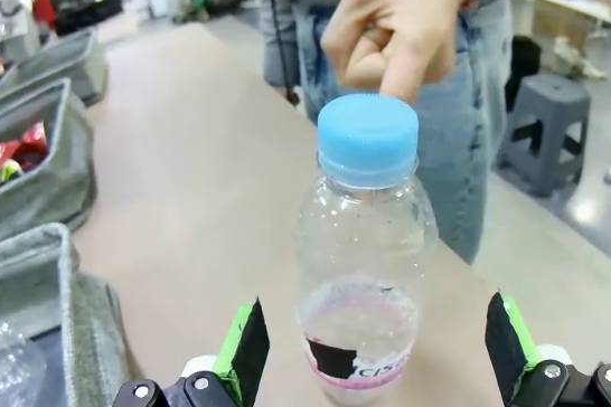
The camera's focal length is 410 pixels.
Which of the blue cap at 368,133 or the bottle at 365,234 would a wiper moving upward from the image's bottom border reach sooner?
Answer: The bottle.
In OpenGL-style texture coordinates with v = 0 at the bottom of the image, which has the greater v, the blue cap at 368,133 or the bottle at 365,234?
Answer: The blue cap.
